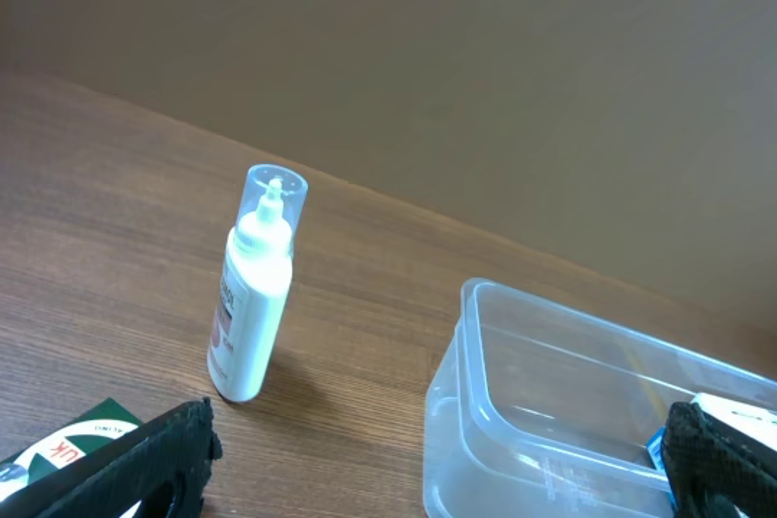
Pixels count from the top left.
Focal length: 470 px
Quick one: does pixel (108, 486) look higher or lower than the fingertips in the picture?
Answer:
Lower
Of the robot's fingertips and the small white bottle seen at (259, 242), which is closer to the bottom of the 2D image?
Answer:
The robot's fingertips
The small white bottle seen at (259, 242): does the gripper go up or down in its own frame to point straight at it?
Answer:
Down
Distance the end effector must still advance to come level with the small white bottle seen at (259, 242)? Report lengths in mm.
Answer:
Roughly 145 mm
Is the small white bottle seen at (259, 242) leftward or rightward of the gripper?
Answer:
Left
